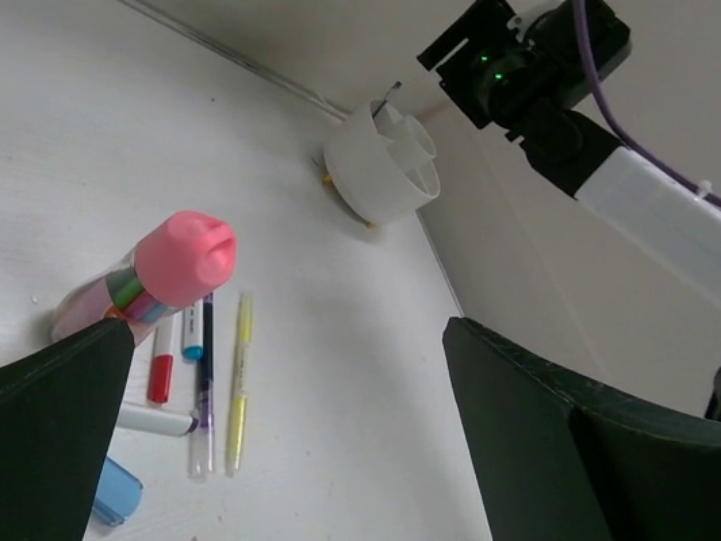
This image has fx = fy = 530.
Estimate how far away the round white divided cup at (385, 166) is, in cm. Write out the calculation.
True size ≈ 13.9 cm
Opposite edges: (350, 117), (416, 210)
Apparent size = √((416 − 350)² + (210 − 117)²) = 114 px
Depth = focal length × true size / apparent size = 530 × 13.9 / 114 = 64.6 cm
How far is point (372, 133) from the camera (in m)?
0.612
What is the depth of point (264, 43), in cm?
69.3
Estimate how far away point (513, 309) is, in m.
0.831
